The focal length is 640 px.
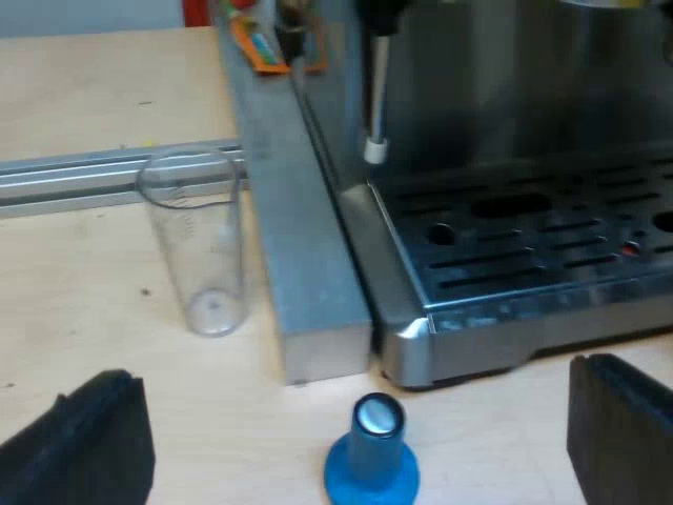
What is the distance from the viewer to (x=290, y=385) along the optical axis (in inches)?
14.96

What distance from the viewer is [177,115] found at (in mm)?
563

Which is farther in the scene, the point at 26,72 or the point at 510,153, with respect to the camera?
the point at 26,72

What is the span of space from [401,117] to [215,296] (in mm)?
158

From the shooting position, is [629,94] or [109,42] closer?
[629,94]

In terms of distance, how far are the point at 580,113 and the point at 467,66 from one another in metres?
0.099

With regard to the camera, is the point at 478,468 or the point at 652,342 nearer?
the point at 478,468

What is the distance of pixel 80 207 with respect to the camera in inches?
18.71

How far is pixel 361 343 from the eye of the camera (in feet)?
1.190

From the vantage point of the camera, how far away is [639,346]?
411mm

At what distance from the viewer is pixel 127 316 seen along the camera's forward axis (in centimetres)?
41.2

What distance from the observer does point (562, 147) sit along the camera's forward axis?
0.448 meters

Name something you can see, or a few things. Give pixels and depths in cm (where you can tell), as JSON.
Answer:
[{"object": "metal bar", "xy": [305, 284], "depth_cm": 36.8}, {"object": "wooden table", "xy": [74, 305], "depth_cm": 41.5}, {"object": "blue tamper", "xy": [370, 468], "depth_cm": 30.3}, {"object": "measuring glass", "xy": [200, 247]}, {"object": "espresso machine", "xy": [526, 242], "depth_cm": 39.1}]

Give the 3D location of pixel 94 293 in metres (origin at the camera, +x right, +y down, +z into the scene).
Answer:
(-0.165, 0.016, 0.423)

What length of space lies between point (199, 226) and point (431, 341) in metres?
0.138

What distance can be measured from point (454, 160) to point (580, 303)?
12.9cm

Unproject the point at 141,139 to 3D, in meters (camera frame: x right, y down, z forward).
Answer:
(-0.170, -0.108, 0.537)

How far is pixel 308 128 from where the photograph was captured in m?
0.477
